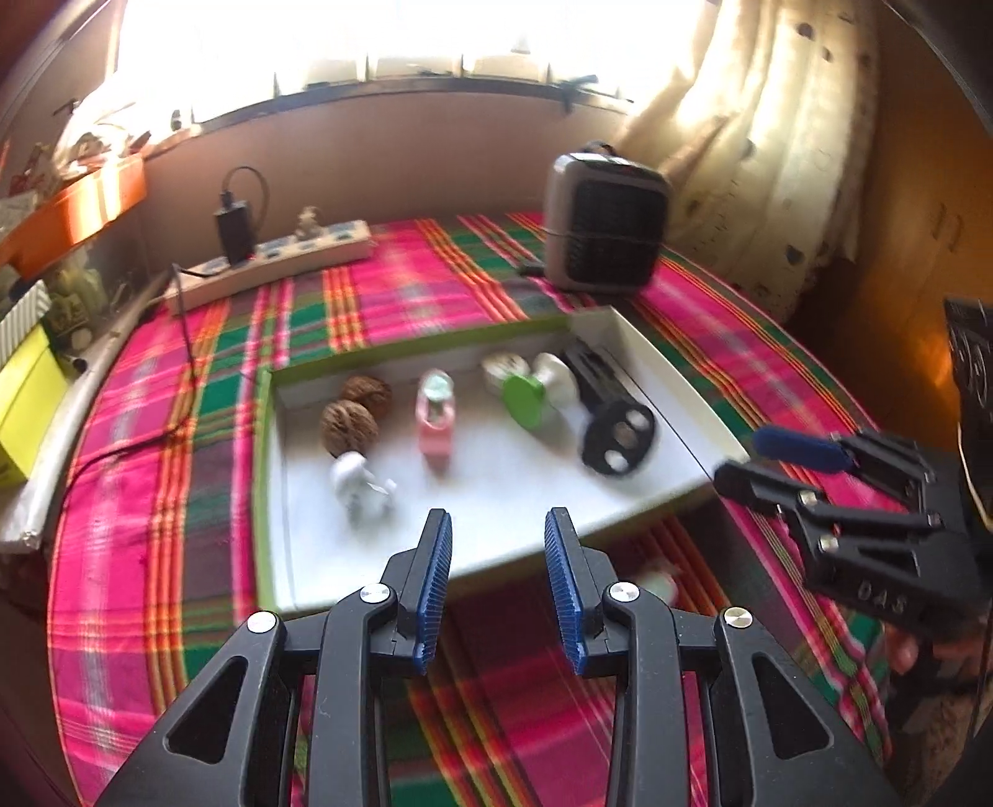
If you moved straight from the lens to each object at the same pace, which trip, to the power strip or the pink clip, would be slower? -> the power strip
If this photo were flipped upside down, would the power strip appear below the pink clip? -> yes
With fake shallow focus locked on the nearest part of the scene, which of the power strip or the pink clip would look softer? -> the power strip
